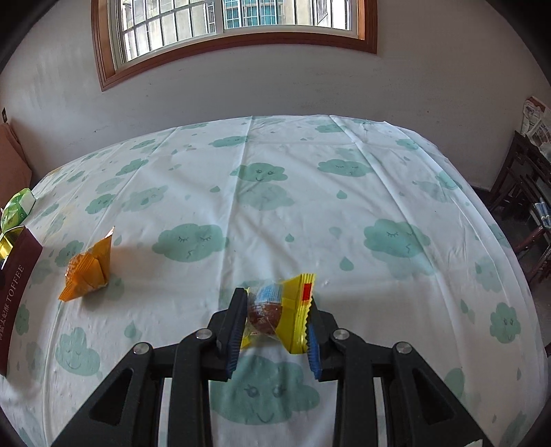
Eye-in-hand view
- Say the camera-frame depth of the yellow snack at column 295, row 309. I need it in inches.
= 3.7
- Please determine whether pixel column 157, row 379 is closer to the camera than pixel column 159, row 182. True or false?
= True.
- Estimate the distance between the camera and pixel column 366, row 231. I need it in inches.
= 6.8
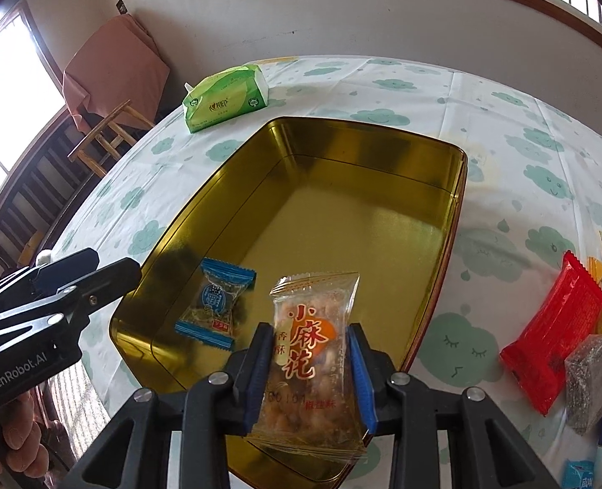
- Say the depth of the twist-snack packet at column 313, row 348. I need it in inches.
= 4.1
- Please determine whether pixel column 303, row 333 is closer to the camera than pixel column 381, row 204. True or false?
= True.
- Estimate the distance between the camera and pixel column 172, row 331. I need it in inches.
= 7.1
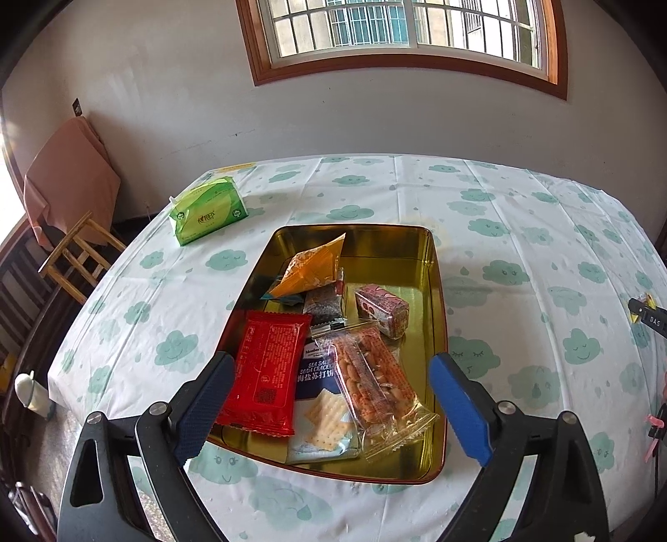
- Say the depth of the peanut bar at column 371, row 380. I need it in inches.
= 6.4
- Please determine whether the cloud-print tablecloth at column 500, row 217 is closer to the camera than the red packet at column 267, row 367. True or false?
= False.
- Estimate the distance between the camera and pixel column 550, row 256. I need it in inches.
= 10.5
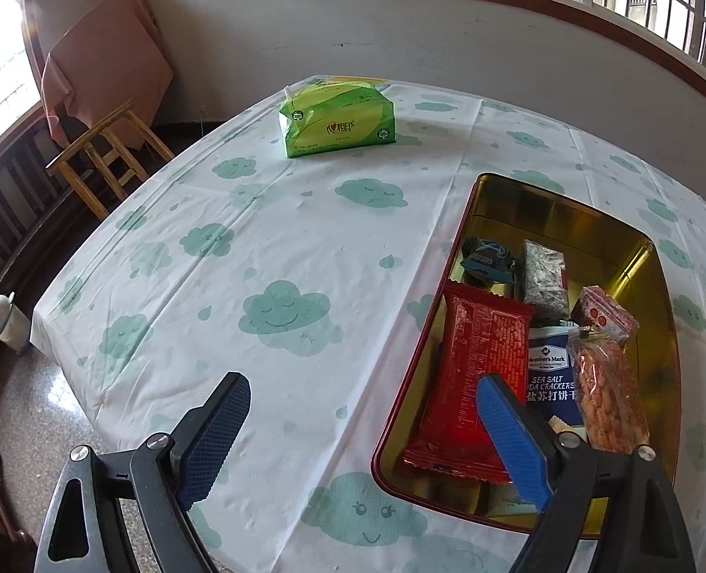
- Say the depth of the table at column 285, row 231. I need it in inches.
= 10.7
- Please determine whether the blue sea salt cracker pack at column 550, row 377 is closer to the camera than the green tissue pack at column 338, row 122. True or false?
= True.
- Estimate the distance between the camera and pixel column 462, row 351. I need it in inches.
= 6.0
